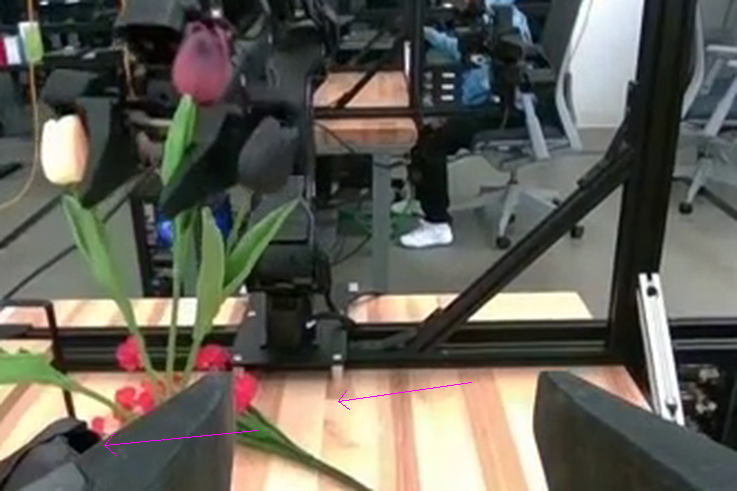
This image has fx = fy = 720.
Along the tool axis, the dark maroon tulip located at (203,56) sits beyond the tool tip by 363 mm.
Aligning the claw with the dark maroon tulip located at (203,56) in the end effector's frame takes 87 mm left and 34 mm up.
